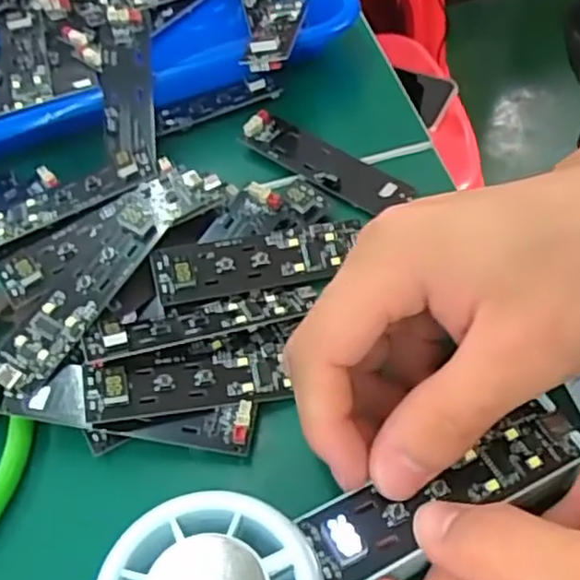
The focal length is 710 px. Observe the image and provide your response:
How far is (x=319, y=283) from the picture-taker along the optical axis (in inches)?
11.63

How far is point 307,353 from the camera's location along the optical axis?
20.1 centimetres

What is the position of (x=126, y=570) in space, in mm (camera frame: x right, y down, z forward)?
(-42, 73, 181)

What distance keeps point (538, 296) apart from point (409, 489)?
0.219 ft

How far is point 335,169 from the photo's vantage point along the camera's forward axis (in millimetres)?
334

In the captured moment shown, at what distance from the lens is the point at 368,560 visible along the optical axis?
0.198 metres

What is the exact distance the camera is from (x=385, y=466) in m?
0.204

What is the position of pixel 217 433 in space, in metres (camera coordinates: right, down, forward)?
(-0.027, 0.053, 0.259)

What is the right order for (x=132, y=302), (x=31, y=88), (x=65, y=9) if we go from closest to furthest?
(x=132, y=302)
(x=31, y=88)
(x=65, y=9)

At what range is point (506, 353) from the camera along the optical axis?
0.634ft

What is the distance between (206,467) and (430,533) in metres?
0.097

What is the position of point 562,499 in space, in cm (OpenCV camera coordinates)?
(8.1, 6.3, 20.8)

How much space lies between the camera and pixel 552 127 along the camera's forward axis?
1413mm

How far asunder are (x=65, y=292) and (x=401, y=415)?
147mm

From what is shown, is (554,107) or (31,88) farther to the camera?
(554,107)

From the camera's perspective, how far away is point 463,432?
0.197 m

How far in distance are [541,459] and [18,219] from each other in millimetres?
244

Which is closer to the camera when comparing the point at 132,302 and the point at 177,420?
the point at 177,420

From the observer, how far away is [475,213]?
0.204m

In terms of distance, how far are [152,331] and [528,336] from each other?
5.75 inches

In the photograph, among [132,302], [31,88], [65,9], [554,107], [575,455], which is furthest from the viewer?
[554,107]

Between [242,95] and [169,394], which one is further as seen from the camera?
[242,95]

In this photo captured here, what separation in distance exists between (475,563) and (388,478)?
0.037m
